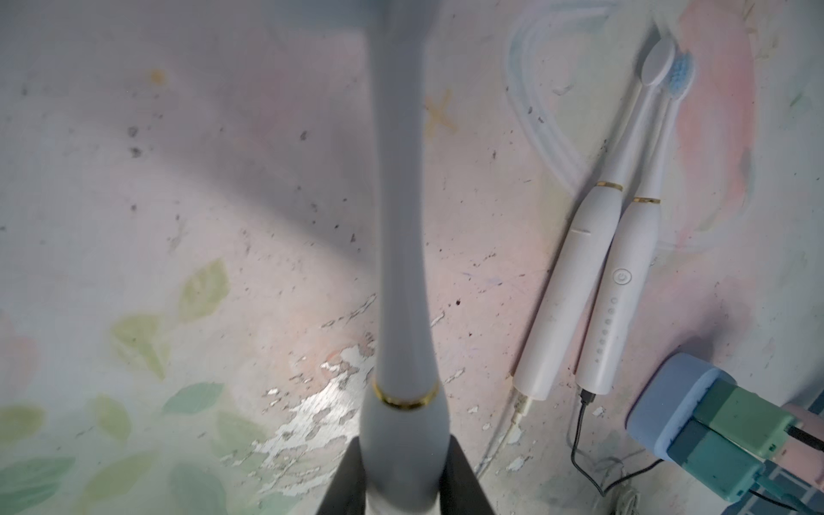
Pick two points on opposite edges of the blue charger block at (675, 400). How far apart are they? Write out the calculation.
Real span ~ 9.4 cm
Endpoints: (641, 444), (706, 361)
Span in pixels = sqrt((706 - 641)**2 + (444 - 361)**2) = 105 px
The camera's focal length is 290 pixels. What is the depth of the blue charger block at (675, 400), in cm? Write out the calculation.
Depth = focal length * real span / span in pixels = 290 * 9.4 / 105 = 26.0 cm
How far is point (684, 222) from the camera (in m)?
0.229
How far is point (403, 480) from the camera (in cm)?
7.7
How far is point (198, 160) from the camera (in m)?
0.115
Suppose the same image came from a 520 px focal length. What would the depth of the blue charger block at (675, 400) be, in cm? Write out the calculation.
Depth = focal length * real span / span in pixels = 520 * 9.4 / 105 = 46.6 cm
